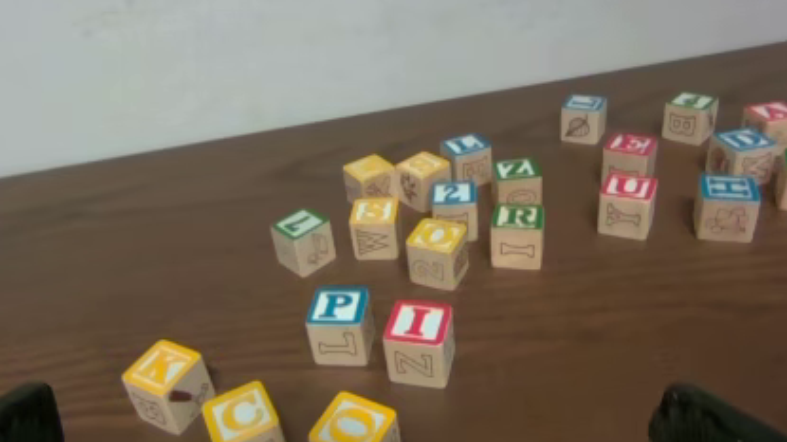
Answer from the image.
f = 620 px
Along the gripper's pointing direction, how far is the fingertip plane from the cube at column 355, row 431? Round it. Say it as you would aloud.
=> Twelve centimetres
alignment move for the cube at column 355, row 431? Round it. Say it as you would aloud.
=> Right: zero centimetres; down: thirteen centimetres
